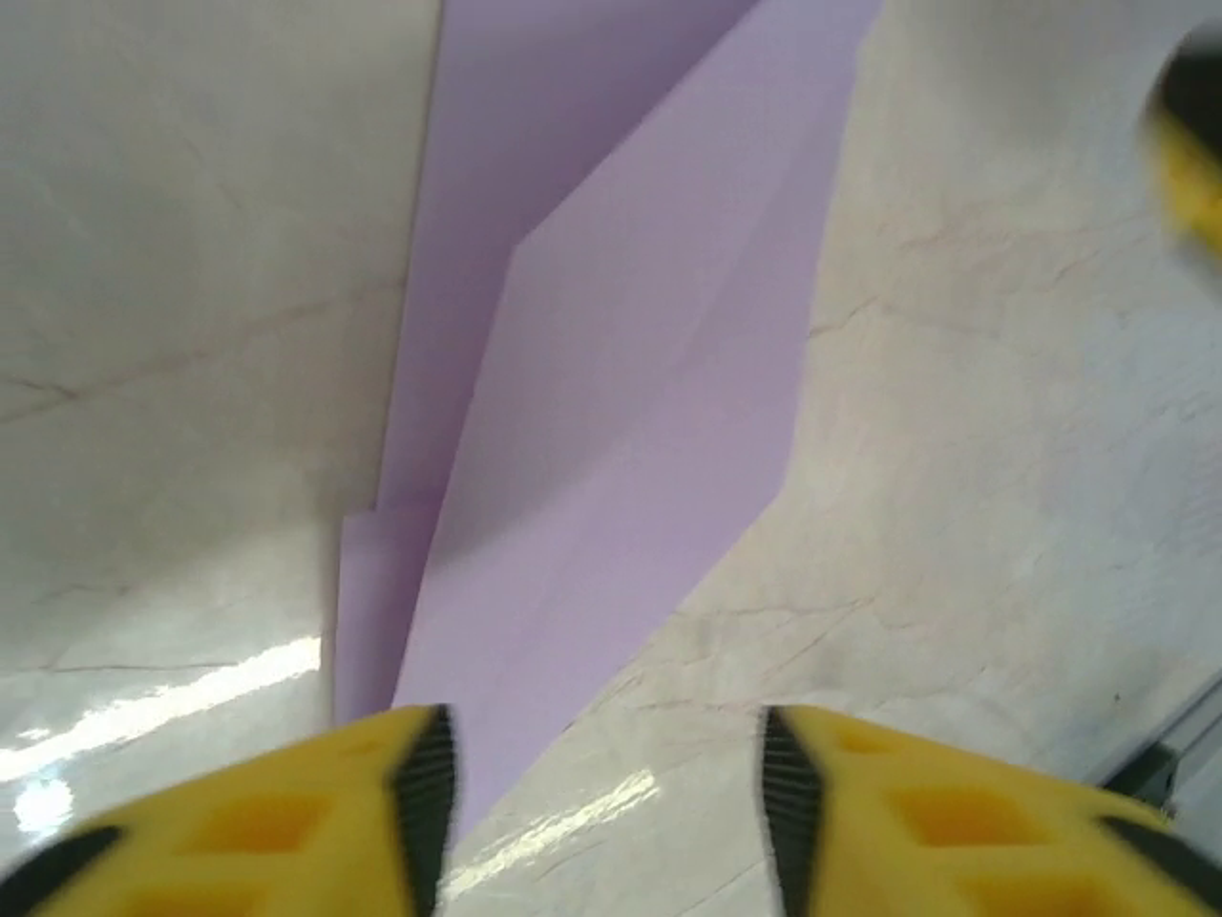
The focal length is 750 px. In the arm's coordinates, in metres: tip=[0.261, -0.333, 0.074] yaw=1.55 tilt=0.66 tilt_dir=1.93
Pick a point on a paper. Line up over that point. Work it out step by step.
Paper: at (631, 161)
Where the gripper would land: (424, 597)
Error right in the picture ~ 0.045 m
Error up in the picture ~ 0.078 m
Picture right, in the arm's axes = (cos(yaw), sin(yaw)) = (cos(1.55), sin(1.55)) = (0.021, 1.000)
Picture up, in the arm's axes = (-sin(yaw), cos(yaw)) = (-1.000, 0.021)
Move = error right * picture right + error up * picture up = 0.045 * (0.021, 1.000) + 0.078 * (-1.000, 0.021) = (-0.077, 0.047) m
New position = tip + move = (0.261, -0.333) + (-0.077, 0.047) = (0.184, -0.286) m
Length of the move = sqrt((-0.077)**2 + 0.047**2) = 0.090 m
Lined up before moving (within 0.02 m)? 0.090 >= 0.02, so no
